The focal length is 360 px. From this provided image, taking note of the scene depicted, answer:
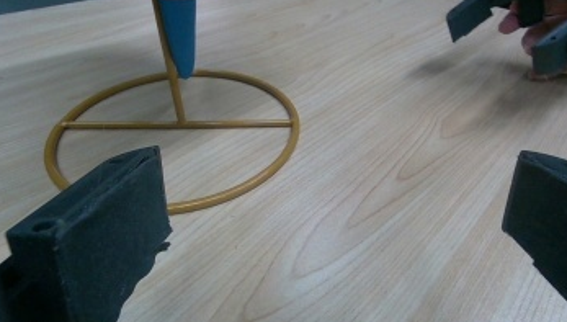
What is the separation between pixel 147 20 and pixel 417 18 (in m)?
0.330

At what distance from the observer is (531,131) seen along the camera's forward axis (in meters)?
0.244

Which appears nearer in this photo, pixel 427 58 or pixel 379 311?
pixel 379 311

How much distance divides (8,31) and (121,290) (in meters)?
0.428

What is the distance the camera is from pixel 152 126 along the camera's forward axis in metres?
0.243

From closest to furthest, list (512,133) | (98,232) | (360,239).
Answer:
(98,232) → (360,239) → (512,133)

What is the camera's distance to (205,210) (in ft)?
0.616

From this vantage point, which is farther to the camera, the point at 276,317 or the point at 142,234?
the point at 276,317

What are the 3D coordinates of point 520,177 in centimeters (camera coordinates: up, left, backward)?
(-0.4, -5.7, -8.2)

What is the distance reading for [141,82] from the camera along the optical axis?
0.953ft

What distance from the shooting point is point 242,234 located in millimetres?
175

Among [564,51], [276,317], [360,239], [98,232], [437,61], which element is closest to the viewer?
[98,232]

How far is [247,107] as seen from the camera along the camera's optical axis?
0.266 metres

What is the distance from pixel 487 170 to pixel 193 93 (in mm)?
216

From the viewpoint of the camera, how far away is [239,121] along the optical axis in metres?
0.246

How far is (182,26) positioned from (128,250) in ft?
0.543

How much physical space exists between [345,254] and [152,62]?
0.254 metres

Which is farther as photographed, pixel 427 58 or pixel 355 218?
pixel 427 58

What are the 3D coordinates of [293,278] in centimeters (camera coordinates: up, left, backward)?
(-5.1, -0.5, -15.6)

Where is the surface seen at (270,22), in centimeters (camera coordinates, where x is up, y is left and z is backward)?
(16.5, 1.5, -41.7)

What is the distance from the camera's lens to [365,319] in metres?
0.142

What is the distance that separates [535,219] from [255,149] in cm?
16.7

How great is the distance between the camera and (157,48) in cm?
35.1
